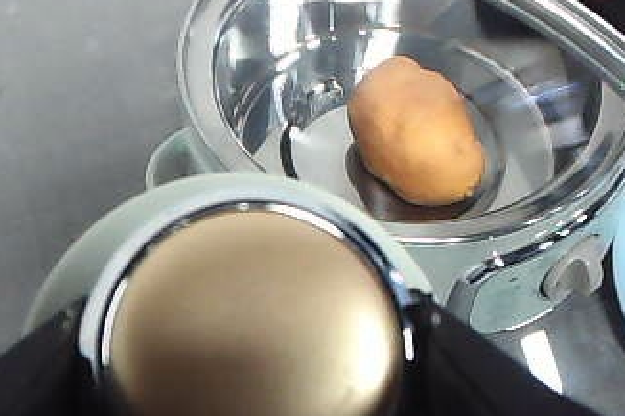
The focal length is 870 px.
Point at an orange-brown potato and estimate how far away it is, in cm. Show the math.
Location: (413, 129)
Edges: (386, 61), (441, 204)
Span in pixels = √((441 − 386)² + (204 − 61)²) = 153 px
True span ≈ 8.8 cm
Distance from the camera = focal length × true span ÷ span in pixels = 870 × 8.8 ÷ 153 = 50.0 cm
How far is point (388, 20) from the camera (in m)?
0.519
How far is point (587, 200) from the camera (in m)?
0.407
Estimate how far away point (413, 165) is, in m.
0.461
